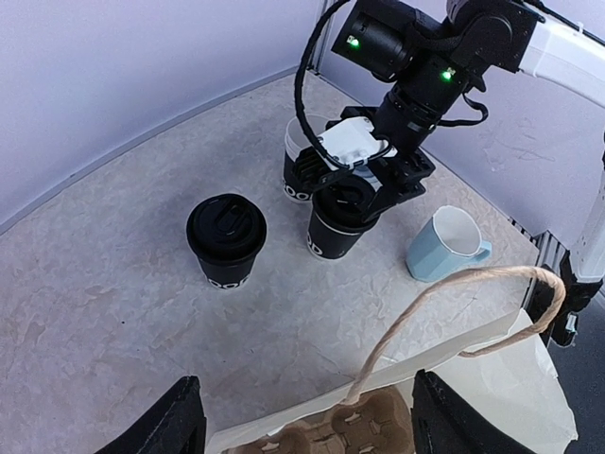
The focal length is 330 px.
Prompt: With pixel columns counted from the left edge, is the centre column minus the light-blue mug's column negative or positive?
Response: Negative.

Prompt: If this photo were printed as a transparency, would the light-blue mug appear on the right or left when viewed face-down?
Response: Left.

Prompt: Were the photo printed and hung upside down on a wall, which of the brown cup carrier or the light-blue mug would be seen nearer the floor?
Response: The light-blue mug.

